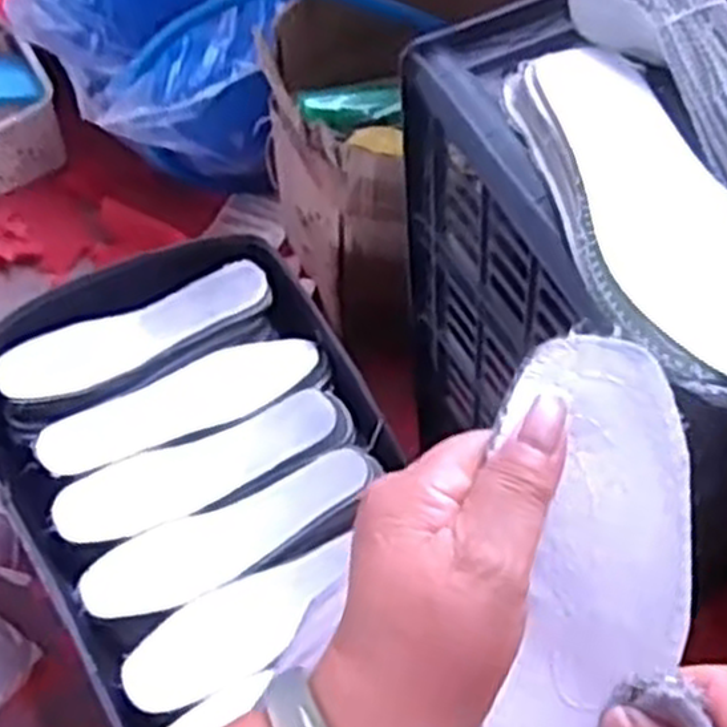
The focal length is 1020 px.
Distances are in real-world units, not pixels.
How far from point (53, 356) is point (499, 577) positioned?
678 mm

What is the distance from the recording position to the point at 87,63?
3.478ft

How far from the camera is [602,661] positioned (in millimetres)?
318

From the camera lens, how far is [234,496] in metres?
0.825

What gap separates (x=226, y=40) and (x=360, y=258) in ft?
0.888

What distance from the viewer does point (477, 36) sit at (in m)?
0.611

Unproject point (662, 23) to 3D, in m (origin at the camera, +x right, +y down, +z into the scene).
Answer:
(0.153, -0.169, 0.527)

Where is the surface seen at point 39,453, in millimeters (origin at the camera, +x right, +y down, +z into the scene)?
(-252, 76, 835)

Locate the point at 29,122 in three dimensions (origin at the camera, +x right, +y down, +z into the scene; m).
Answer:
(-0.357, -0.254, 1.200)

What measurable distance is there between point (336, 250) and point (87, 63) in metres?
0.330

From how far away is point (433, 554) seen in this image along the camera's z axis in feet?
0.969

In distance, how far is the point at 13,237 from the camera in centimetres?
119.1

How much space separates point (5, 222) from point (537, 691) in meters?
1.020

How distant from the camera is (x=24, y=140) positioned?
1.207 m

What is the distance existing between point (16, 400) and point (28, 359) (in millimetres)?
39

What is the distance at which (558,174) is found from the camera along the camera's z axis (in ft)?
1.676

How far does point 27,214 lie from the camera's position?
1208mm
